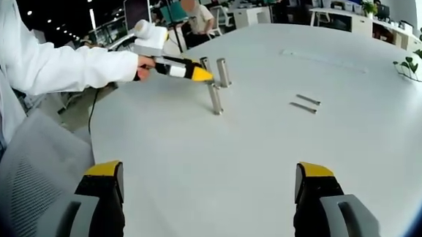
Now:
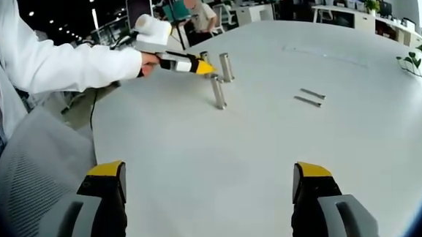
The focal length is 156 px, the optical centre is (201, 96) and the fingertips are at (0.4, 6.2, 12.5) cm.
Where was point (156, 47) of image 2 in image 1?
[153, 51]
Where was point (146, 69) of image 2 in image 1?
[142, 72]
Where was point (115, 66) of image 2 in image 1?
[113, 67]
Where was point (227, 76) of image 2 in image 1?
[224, 81]
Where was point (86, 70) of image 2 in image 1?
[86, 71]
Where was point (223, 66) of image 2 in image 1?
[220, 71]
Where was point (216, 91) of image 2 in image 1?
[212, 96]
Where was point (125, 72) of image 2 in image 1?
[122, 73]
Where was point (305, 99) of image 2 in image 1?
[300, 105]
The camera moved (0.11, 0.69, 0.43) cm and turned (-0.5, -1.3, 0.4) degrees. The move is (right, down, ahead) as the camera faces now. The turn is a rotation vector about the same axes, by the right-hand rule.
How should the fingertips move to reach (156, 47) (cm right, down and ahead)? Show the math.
In image 1: (153, 51)
Lens distortion: small
With the camera's turn undone = (153, 51) rotated by (0.5, 1.3, -0.4) degrees = (156, 50)
Disparity in y = 50 − 47 = 3 px, too small to triangulate
Depth ≈ 28.6 cm
Right of the camera ≈ -8.6 cm
Down from the camera ≈ -9.5 cm
From the fingertips = (right, down, depth) − fingertips = (-8.6, -9.5, 28.6) − (0.4, 6.2, 12.5) = (-9.0, -15.7, 16.1) cm
Would closing now pinch that exact spot? no
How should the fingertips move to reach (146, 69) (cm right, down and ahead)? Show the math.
In image 1: (142, 72)
Lens distortion: small
With the camera's turn undone = (142, 72) rotated by (0.5, 1.3, -0.4) degrees = (146, 71)
Disparity in y = 71 − 69 = 2 px, too small to triangulate
Depth ≈ 32.0 cm
Right of the camera ≈ -11.8 cm
Down from the camera ≈ -5.9 cm
From the fingertips = (right, down, depth) − fingertips = (-11.8, -5.9, 32.0) − (0.4, 6.2, 12.5) = (-12.2, -12.1, 19.5) cm
Would closing now pinch that exact spot? no
